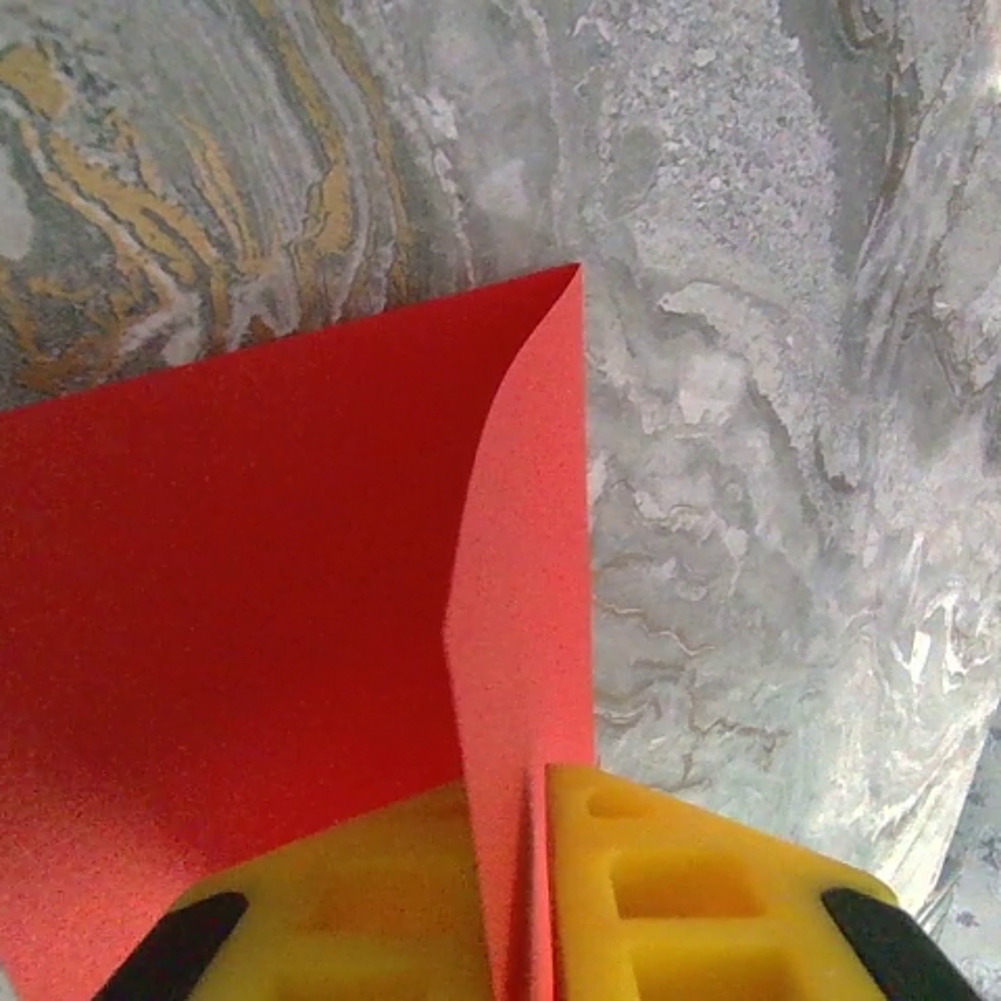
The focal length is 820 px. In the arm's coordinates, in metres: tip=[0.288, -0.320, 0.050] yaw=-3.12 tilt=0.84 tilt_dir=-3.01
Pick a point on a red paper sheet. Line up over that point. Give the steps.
Red paper sheet: at (217, 628)
Where the gripper would land: (392, 721)
Error right in the image ≈ -0.021 m
Error up in the image ≈ 0.020 m
Image right, in the arm's axes = (cos(yaw), sin(yaw)) = (cos(-3.12), sin(-3.12)) = (-1.000, -0.022)
Image up, in the arm's axes = (-sin(yaw), cos(yaw)) = (0.022, -1.000)
Move = error right × image right + error up × image up = -0.021 × (-1.000, -0.022) + 0.020 × (0.022, -1.000) = (0.021, -0.020) m
Target = tip + move = (0.288, -0.320) + (0.021, -0.020) = (0.309, -0.340) m
Distance to move = √(0.021² + (-0.020)²) = 0.029 m
Lined up to begin with (within 0.02 m)? 0.029 ≥ 0.02, so no
